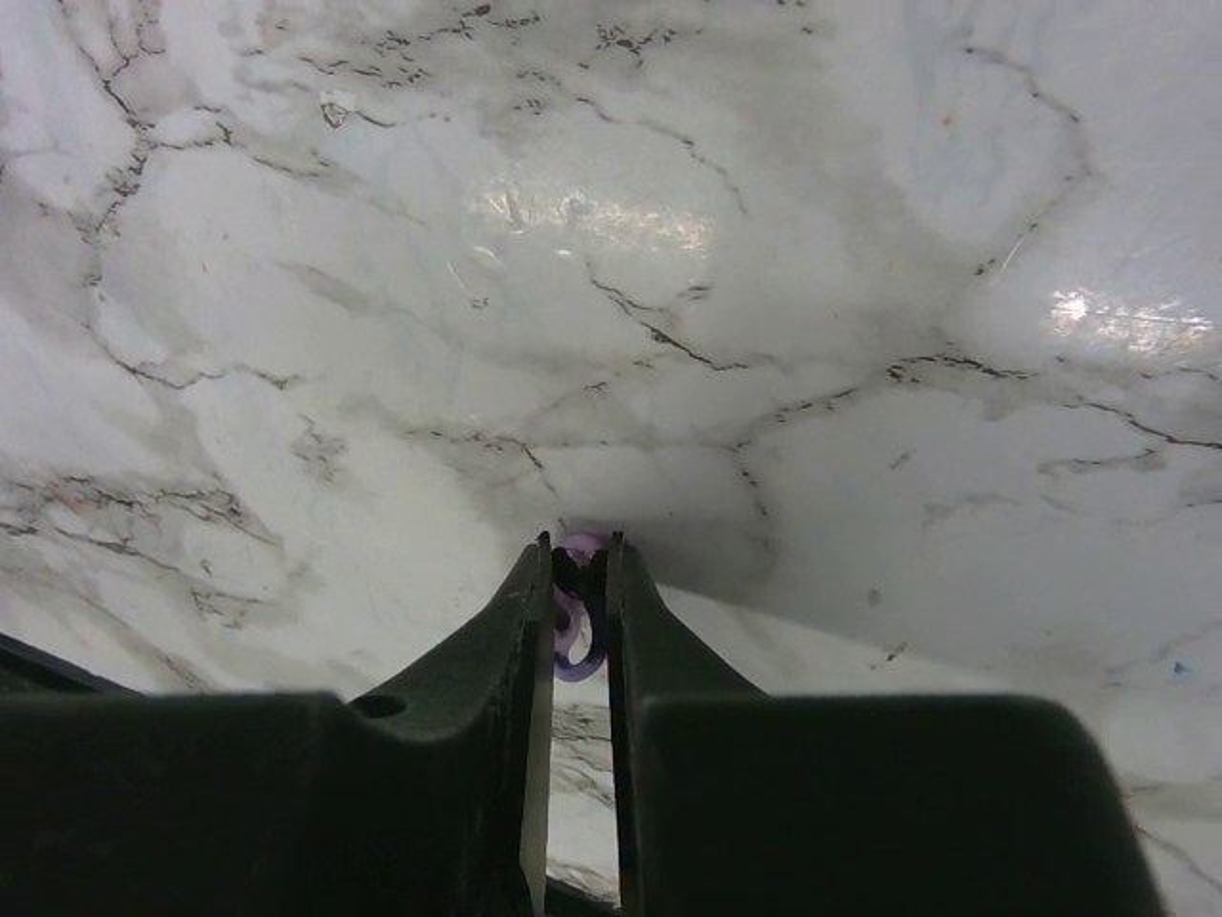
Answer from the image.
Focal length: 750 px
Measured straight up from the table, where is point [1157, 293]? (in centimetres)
0.0
